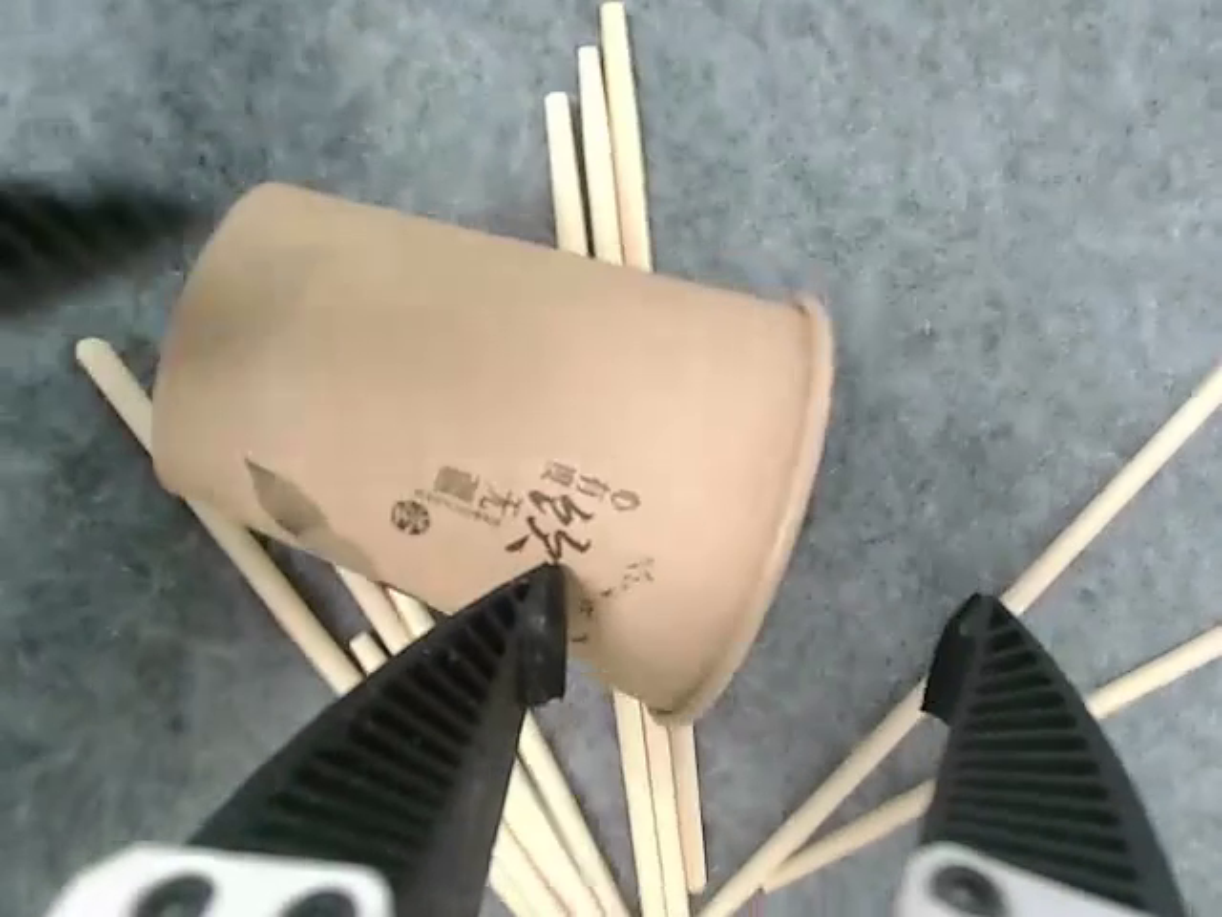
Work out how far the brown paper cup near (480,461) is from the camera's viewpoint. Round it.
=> 14 cm
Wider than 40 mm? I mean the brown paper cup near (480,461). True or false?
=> true
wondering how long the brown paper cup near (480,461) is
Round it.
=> 11 cm
